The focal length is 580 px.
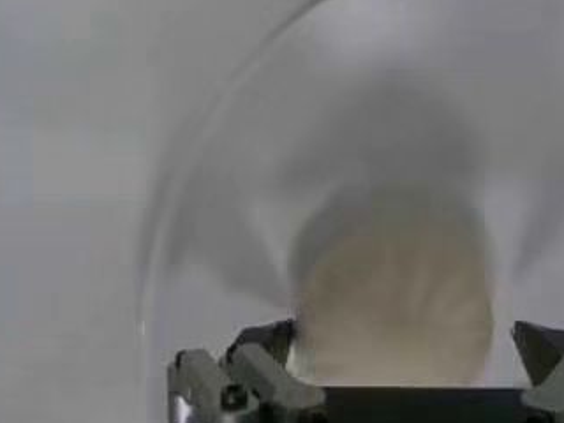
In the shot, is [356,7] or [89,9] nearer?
[356,7]

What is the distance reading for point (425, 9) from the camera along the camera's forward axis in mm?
229

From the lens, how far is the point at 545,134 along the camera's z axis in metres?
0.24

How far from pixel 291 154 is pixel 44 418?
0.15 m

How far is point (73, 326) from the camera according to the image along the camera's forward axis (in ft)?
0.83

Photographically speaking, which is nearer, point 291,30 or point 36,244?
point 291,30

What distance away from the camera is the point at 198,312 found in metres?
0.24

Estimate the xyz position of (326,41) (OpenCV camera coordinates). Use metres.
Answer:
(0.018, -0.068, 0.228)

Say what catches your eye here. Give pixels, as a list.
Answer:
- baozi [393,296]

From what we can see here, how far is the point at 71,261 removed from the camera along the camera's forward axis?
25.3cm

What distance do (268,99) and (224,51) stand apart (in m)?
0.04

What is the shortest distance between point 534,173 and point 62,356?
0.21 metres

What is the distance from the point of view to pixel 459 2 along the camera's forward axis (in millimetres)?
229

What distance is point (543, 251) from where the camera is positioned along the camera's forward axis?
0.24m

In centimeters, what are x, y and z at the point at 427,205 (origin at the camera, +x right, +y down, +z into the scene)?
(6.4, -0.3, 24.5)

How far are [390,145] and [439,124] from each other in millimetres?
24

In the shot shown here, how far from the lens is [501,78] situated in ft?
0.78
